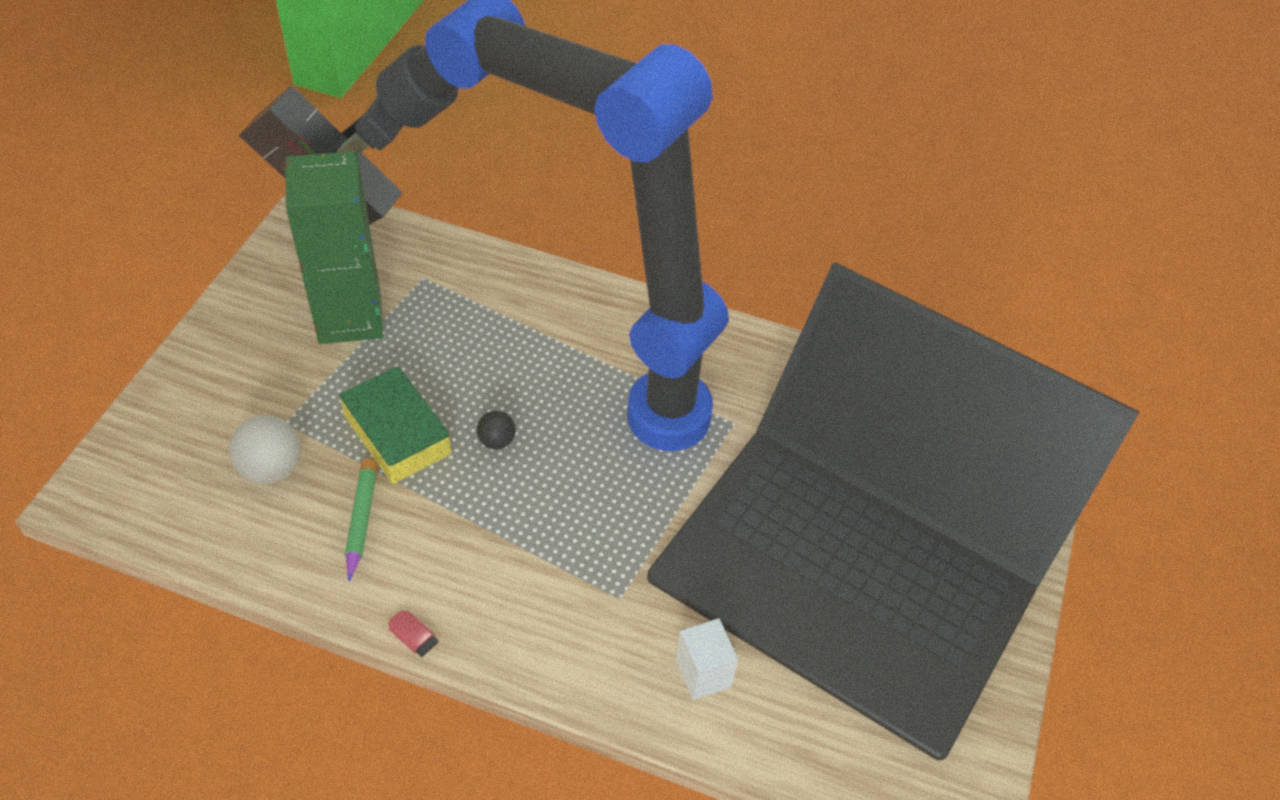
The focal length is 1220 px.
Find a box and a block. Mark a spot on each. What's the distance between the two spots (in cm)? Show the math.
Box: pixel (334, 246), depth ≈ 120.9 cm
Block: pixel (706, 659), depth ≈ 105.2 cm
Difference in the image plane ≈ 52.0 cm
Depth difference = 120.9 − 105.2 = 15.7 cm
Total distance = √(difference in the image plane² + depth difference²) = √(52.0² + 15.7²) = 54.3 cm
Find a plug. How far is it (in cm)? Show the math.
Location: (412, 633)
Edges: (394, 616), (430, 649)
Size in the image = √((430 − 394)² + (649 − 616)²) = 49 px
True size ≈ 4.6 cm
Depth = focal length × true size ÷ size in the image = 1220 × 4.6 ÷ 49 = 114.5 cm
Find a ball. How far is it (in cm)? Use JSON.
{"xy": [496, 430], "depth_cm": 121.5}
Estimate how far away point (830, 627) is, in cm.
112.7
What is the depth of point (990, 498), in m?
1.169
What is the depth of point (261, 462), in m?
1.159
